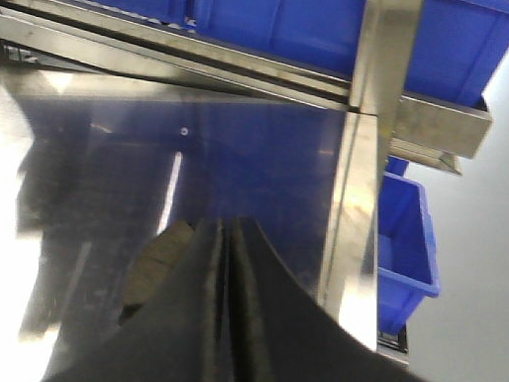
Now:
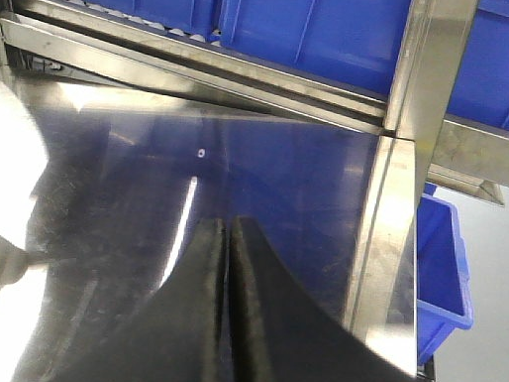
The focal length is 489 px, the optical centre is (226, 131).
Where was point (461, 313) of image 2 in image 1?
[429, 282]
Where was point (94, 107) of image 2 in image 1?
[76, 92]
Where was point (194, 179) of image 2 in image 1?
[178, 153]
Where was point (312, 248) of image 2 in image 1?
[284, 208]
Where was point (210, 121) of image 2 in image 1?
[189, 103]
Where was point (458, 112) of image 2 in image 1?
[416, 89]
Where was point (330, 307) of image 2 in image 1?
[302, 257]
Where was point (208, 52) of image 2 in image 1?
[184, 38]
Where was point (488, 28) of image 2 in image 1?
[439, 10]
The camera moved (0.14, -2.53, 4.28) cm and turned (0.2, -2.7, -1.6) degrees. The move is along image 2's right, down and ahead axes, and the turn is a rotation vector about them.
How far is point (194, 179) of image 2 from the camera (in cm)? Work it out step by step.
Same point in image 1: (178, 153)
Lens distortion: small
Without the rotation = (178, 153) rotated by (-0.2, 2.7, 1.6) degrees = (201, 154)
Parallax in y = 154 − 179 = -25 px
Pixels from centre = 154 − 131 = 23 px
Depth = (focal length × move down − pixels from centre × move ahead) / parallax = (489 × (-2.53) − 23 × 4.28) / (-25) = (-1237.17 − 98.44) / (-25) = -1335.61 / (-25) = 53.4 cm
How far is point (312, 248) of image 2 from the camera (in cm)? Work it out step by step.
Same point in image 1: (284, 208)
Lens distortion: small
Without the rotation = (284, 208) rotated by (-0.2, 2.7, 1.6) degrees = (305, 212)
Parallax in y = 212 − 248 = -36 px
Pixels from centre = 212 − 131 = 81 px
Depth = (focal length × move down − pixels from centre × move ahead) / parallax = (489 × (-2.53) − 81 × 4.28) / (-36) = (-1237.17 − 346.68) / (-36) = -1583.85 / (-36) = 44.0 cm
